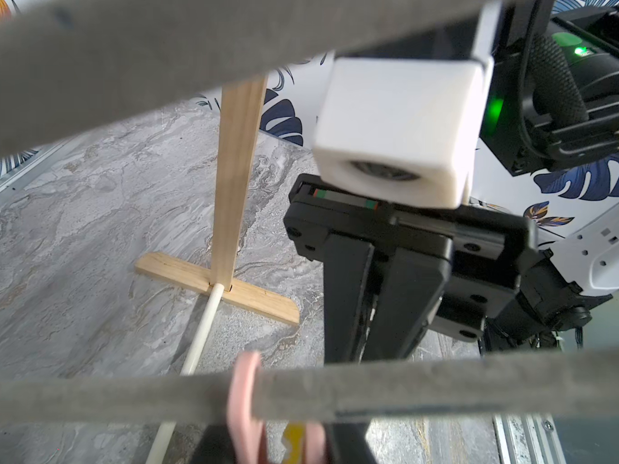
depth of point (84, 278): 14.0 inches
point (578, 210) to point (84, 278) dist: 37.5 inches
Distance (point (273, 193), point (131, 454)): 15.3 inches
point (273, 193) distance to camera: 21.6 inches
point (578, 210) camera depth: 28.6 inches
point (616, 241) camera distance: 15.1 inches
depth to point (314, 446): 2.7 inches
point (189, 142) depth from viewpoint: 22.1 inches
